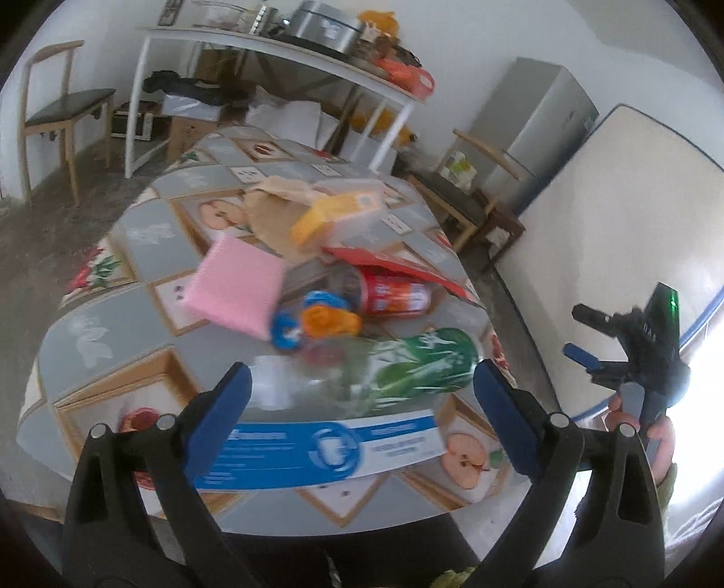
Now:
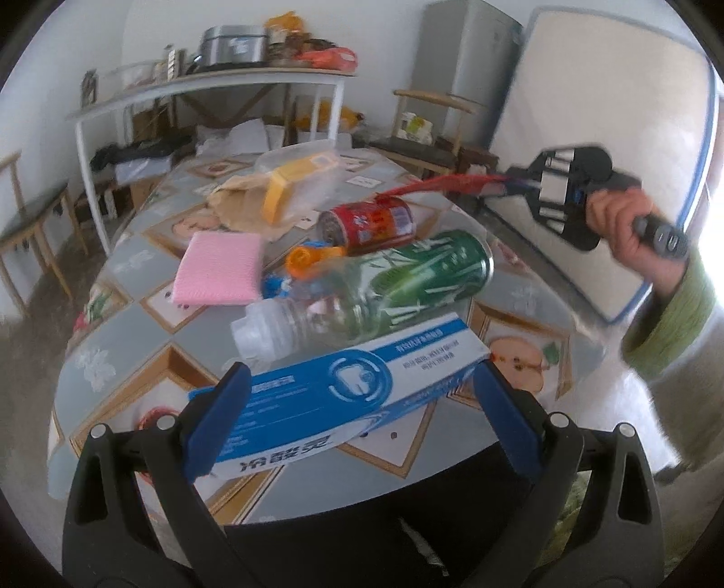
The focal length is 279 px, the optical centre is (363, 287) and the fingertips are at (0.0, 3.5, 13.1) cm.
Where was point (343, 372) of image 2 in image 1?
[325, 441]
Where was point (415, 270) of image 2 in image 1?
[413, 370]
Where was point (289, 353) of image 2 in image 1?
[286, 407]
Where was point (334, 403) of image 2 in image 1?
[310, 466]
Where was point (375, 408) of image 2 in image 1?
[340, 478]
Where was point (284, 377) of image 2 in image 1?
[277, 432]
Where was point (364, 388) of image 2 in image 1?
[337, 460]
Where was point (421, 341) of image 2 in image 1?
[395, 430]
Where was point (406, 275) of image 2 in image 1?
[404, 373]
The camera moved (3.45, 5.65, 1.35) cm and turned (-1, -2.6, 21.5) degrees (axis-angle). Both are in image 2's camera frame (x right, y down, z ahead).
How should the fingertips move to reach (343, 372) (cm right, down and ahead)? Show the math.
Same point in image 1: (325, 441)
Lens distortion: too large to triangulate
Depth by eye ≈ 16.6 cm
Right of the camera = (x - centre x) · depth / focal length = (343 - 363) · 16.6 / 279 = -1.2 cm
Down from the camera = (y - centre y) · depth / focal length = (372 - 287) · 16.6 / 279 = 5.1 cm
From the fingertips = (right, down, depth) - fingertips = (-1.2, 5.1, 16.6) - (0.0, 3.5, 13.1) = (-1.2, 1.6, 3.5) cm
Between the fingers? no
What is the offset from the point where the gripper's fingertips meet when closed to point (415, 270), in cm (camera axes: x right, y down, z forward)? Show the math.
Same point in image 1: (413, 370)
Lens distortion: small
Corrected for the turn = (413, 370) rotated by (1, 2.6, -21.5) degrees = (452, 339)
Disparity in y = 339 - 270 = 69 px
Pixels from centre = 339 - 287 = 52 px
Depth = (focal length · move down - pixels from centre · move ahead) / disparity = (279 · 5.65 - 52 · 1.35) / 69 = (1576.35 - 70.2) / 69 = 1506.15 / 69 = 21.8 cm
Right of the camera = (x - centre x) · depth / focal length = (415 - 363) · 21.8 / 279 = 4.1 cm
Down from the camera = (y - centre y) · depth / focal length = (270 - 287) · 21.8 / 279 = -1.3 cm
From the fingertips = (right, down, depth) - fingertips = (4.1, -1.3, 21.8) - (0.0, 3.5, 13.1) = (4.1, -4.8, 8.7) cm
Between the fingers? no
